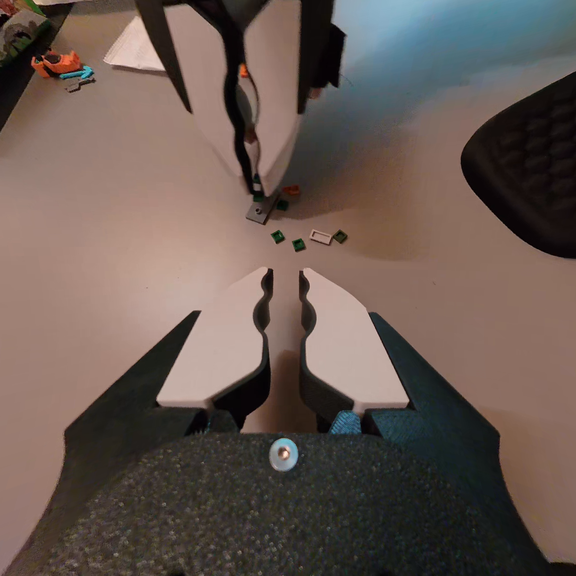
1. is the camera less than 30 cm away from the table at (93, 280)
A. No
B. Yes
B.
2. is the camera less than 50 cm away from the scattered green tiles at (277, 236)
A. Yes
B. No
A.
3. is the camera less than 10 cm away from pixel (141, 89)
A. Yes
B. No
B.
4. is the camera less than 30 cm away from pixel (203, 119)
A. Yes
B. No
A.
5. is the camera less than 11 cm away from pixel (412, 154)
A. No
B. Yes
A.
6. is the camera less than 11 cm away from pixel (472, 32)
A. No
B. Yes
A.
